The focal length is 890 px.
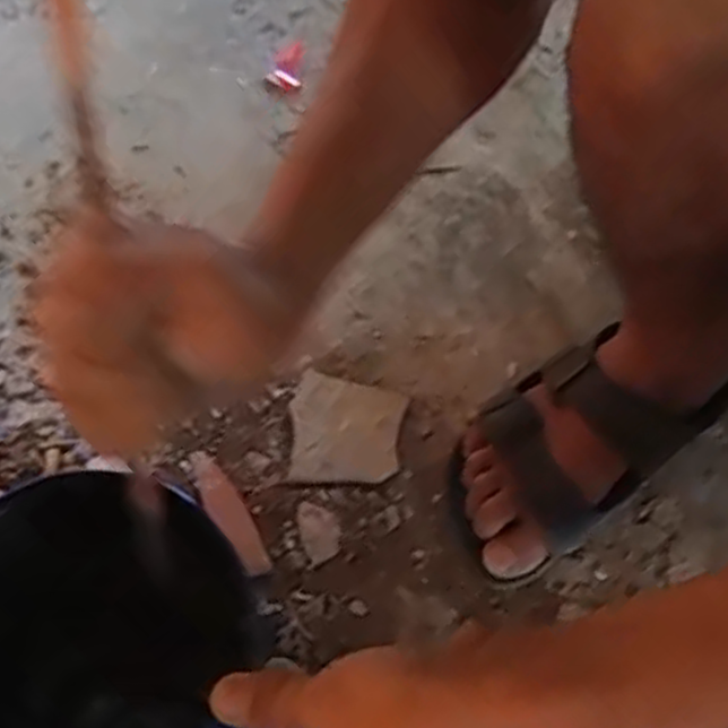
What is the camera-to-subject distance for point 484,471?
0.571 metres

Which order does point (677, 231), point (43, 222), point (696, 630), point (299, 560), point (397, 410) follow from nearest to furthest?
point (696, 630) < point (677, 231) < point (299, 560) < point (397, 410) < point (43, 222)

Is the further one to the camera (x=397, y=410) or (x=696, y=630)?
(x=397, y=410)

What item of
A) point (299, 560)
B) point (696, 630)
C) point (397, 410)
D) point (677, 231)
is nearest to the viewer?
point (696, 630)

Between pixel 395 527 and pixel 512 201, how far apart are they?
30.3 centimetres

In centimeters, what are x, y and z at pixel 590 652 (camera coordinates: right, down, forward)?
(7.6, 9.7, 29.4)

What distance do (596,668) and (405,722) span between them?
0.215 ft

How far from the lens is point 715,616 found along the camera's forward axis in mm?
285

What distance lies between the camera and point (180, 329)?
0.996ft

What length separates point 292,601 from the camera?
1.745ft

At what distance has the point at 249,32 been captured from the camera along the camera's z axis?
87.9 centimetres

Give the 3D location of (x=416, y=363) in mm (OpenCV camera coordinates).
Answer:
(39, 0, 665)

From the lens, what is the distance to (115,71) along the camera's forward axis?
828 millimetres

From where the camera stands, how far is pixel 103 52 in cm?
84.3

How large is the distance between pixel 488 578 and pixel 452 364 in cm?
16.9

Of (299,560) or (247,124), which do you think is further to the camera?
(247,124)

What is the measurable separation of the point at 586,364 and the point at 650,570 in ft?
0.453

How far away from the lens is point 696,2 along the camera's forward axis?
9.70 inches

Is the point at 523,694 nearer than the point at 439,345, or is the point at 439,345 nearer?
the point at 523,694

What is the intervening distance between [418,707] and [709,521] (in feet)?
1.168

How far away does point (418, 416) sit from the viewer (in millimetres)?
636

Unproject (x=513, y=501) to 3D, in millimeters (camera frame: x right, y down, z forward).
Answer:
(95, 87, 558)

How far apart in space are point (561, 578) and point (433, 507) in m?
0.094
